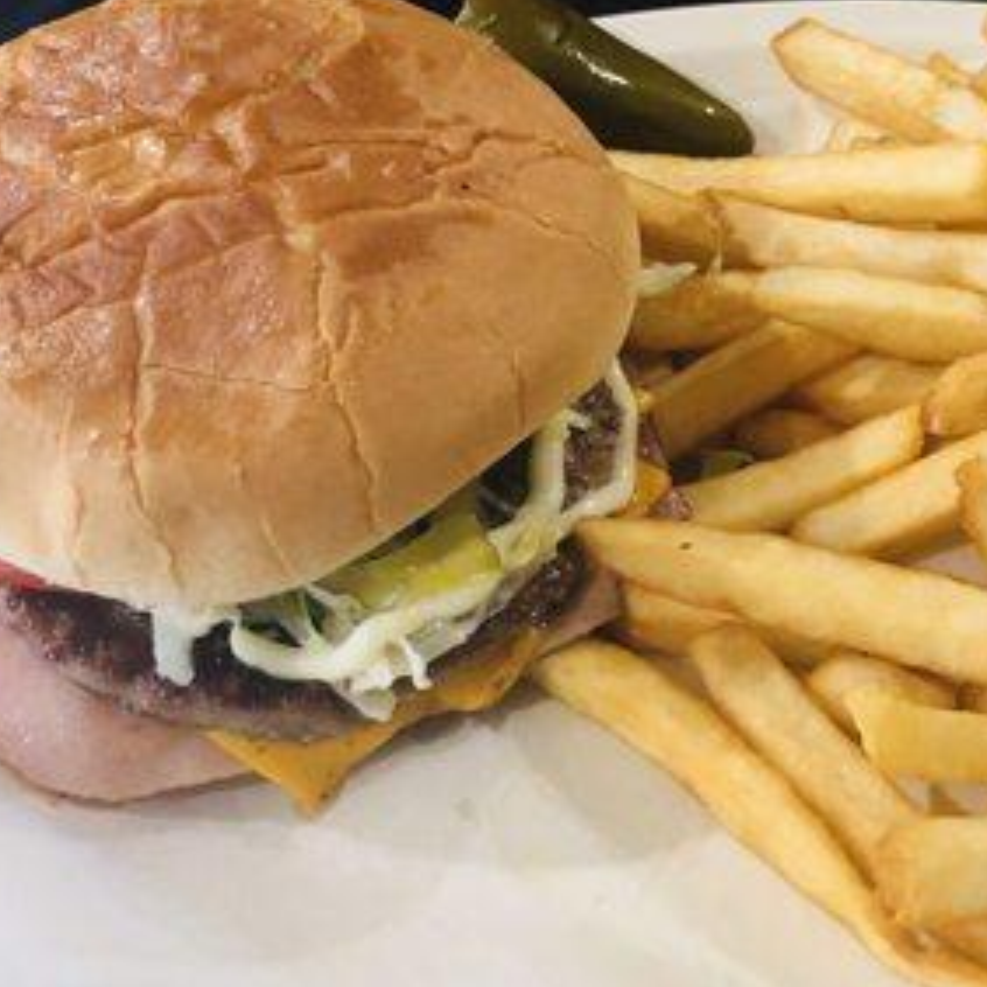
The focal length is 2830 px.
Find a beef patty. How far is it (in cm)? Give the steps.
Position in the image: (260, 694)
Edges: (64, 673), (652, 456)
Size in the image = √((652 − 64)² + (673 − 456)²) = 627 px
Physical size ≈ 8.8 cm
Depth = focal length × physical size / size in the image = 2830 × 8.8 / 627 = 39.7 cm
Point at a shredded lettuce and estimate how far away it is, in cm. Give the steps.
Position in the image: (425, 610)
Edges: (173, 680), (635, 474)
Size in the image = √((635 − 173)² + (680 − 474)²) = 506 px
Physical size ≈ 7.1 cm
Depth = focal length × physical size / size in the image = 2830 × 7.1 / 506 = 39.7 cm
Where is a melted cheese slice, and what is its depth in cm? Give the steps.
Position in the image: (442, 698)
Edges: (278, 785), (670, 484)
Size in the image = √((670 − 278)² + (785 − 484)²) = 494 px
Physical size ≈ 7.1 cm
Depth = focal length × physical size / size in the image = 2830 × 7.1 / 494 = 40.7 cm
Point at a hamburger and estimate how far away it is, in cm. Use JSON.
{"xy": [239, 376], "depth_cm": 37.8}
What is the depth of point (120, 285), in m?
0.38
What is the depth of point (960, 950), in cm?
37.2
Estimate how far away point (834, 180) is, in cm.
44.6
